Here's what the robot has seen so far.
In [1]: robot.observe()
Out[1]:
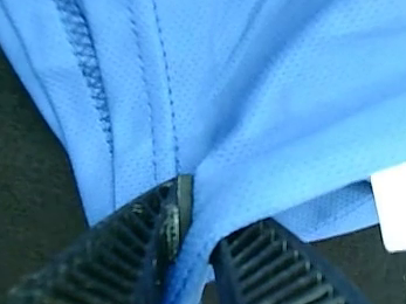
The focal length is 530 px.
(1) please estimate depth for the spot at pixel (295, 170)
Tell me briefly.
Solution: It's 114 mm away.
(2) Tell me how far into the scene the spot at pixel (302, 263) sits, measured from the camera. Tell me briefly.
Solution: Looks like 101 mm.
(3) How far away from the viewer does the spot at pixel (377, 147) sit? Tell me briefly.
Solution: I'd estimate 115 mm.
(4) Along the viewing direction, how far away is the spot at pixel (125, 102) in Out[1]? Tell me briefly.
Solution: Its depth is about 128 mm.
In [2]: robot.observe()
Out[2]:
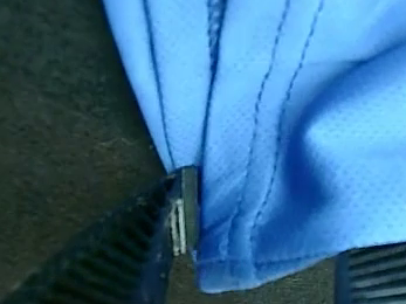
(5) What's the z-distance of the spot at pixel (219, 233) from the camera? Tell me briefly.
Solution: About 135 mm.
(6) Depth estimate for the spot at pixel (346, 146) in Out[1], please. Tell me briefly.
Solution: The spot at pixel (346, 146) in Out[1] sits about 115 mm away.
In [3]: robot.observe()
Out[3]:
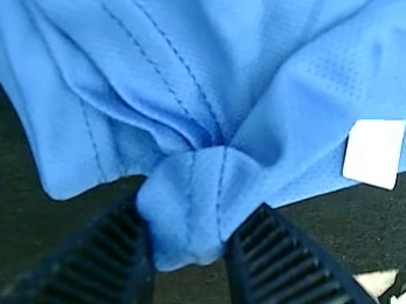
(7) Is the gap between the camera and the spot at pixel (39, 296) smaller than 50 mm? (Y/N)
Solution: N
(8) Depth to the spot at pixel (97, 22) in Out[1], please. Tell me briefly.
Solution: The camera is 124 mm from the spot at pixel (97, 22) in Out[1].
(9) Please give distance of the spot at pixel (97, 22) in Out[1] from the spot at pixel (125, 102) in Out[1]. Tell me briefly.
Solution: Close to 20 mm.
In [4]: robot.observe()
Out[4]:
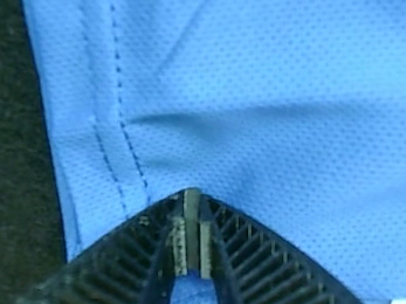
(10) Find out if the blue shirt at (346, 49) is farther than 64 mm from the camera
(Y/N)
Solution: Y
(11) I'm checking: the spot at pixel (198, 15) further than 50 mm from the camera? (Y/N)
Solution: Y
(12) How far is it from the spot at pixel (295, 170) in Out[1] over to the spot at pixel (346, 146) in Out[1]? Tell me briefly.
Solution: approx 13 mm
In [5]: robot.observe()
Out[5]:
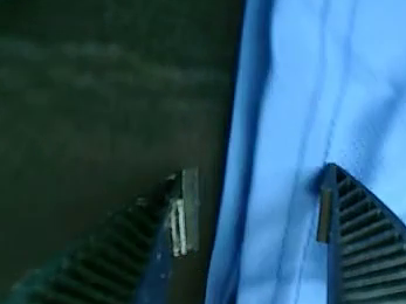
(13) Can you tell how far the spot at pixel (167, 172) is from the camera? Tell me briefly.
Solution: Close to 136 mm.
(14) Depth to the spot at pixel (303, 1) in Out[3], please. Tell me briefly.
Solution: Looks like 112 mm.
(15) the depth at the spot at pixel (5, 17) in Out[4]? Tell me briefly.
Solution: About 120 mm from the camera.
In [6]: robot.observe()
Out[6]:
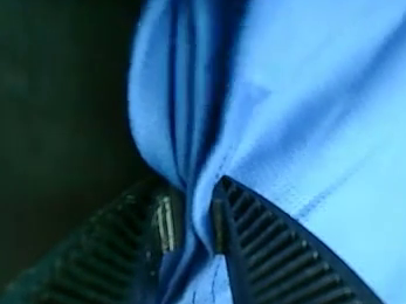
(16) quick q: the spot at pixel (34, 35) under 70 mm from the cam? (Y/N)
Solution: N
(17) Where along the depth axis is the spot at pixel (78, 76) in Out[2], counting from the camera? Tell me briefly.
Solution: Depth: 129 mm.
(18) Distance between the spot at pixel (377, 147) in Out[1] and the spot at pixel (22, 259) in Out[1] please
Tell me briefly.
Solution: I'd say 126 mm.
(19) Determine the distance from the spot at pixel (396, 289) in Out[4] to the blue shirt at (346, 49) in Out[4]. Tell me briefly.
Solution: About 58 mm, straight-line.
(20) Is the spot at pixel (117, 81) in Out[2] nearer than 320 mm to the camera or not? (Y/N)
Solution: Y
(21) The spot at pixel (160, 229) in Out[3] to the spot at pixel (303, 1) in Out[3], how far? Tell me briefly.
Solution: roughly 57 mm
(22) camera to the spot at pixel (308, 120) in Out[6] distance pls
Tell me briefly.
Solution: Looks like 127 mm.
